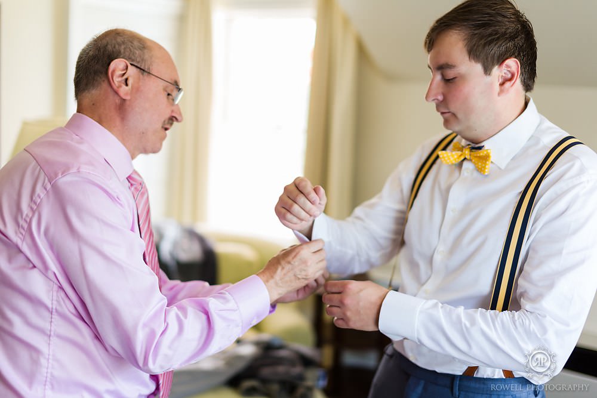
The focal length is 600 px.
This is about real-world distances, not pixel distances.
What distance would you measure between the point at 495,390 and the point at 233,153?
155 inches

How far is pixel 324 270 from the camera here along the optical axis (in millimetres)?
1793

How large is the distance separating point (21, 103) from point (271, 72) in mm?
1916

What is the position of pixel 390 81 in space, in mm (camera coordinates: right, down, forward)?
(637, -813, 4172)

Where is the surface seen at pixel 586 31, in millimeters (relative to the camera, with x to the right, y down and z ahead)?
(1017, -590, 2131)

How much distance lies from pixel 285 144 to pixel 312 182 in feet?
2.50

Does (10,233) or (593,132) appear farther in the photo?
(593,132)

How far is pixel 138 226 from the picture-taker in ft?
5.13

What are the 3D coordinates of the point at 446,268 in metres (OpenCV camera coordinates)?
(0.38, 0.18, 1.56)

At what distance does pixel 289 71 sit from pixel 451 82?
3.45 metres

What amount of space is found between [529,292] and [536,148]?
0.37m

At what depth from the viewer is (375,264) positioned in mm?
1955

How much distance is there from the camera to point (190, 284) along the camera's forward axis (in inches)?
72.4

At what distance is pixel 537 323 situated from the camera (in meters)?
1.32

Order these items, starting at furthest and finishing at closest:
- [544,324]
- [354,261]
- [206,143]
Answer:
[206,143]
[354,261]
[544,324]

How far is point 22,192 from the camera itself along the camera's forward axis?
53.9 inches

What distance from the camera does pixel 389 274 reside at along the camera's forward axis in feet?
11.5

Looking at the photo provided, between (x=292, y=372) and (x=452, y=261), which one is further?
(x=292, y=372)

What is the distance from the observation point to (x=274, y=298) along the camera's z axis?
1.57 m

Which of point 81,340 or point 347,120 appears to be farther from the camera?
point 347,120

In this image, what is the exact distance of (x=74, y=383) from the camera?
136 cm

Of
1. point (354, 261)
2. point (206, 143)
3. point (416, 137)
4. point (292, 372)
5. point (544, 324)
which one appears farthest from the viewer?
point (206, 143)

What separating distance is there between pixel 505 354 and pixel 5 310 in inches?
44.7
